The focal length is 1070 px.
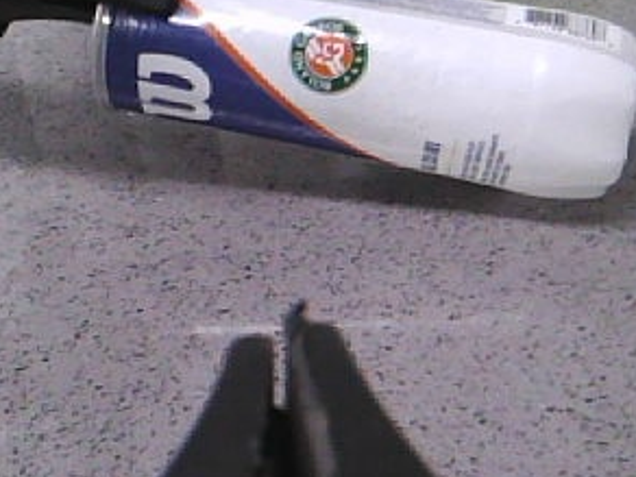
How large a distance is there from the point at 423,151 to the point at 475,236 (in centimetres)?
4.0

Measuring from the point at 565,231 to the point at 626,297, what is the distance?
0.133ft

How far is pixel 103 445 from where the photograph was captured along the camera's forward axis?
356 millimetres

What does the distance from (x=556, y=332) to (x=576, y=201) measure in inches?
3.04

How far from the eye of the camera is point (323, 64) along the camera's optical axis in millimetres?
405

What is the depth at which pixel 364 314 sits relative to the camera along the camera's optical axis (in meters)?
0.397

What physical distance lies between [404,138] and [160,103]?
3.85 inches

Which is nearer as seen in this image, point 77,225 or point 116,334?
point 116,334

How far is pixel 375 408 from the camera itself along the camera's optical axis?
0.096 meters

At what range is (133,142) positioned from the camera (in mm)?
493

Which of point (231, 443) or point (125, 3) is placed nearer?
point (231, 443)

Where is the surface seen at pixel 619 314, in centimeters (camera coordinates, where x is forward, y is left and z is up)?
(39.2, -10.6, -2.6)

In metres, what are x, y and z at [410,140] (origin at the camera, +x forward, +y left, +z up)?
(0.414, -0.036, 0.038)

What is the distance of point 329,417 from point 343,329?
0.978ft

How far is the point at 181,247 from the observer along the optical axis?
43.2 centimetres

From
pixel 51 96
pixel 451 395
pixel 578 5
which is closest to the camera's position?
pixel 451 395

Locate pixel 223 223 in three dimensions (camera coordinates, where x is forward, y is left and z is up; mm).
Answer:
(443, 39, 6)

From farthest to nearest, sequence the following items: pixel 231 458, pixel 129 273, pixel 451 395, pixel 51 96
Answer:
1. pixel 51 96
2. pixel 129 273
3. pixel 451 395
4. pixel 231 458

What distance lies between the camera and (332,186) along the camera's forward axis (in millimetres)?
458

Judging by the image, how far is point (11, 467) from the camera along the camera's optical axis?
13.77 inches

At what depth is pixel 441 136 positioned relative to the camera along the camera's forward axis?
1.346ft

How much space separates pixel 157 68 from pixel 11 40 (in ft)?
0.668

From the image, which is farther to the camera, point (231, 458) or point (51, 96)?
point (51, 96)
